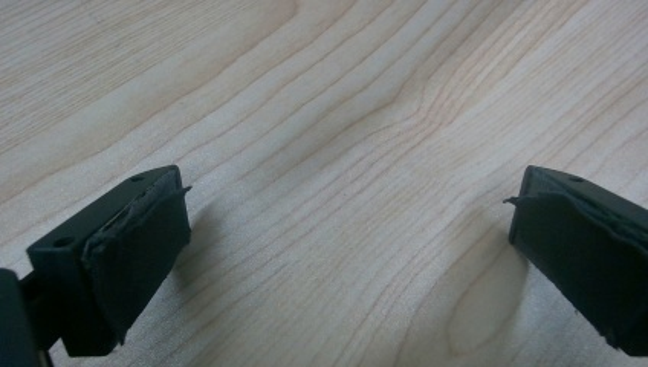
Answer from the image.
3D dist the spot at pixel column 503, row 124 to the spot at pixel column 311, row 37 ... 8 centimetres
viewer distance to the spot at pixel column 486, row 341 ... 9 centimetres
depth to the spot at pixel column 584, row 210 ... 6 centimetres
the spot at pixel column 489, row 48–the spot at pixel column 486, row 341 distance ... 10 centimetres
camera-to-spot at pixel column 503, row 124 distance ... 11 centimetres
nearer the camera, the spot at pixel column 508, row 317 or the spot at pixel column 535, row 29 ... The spot at pixel column 508, row 317
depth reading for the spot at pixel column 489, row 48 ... 12 centimetres
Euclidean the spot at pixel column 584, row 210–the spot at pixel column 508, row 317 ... 4 centimetres
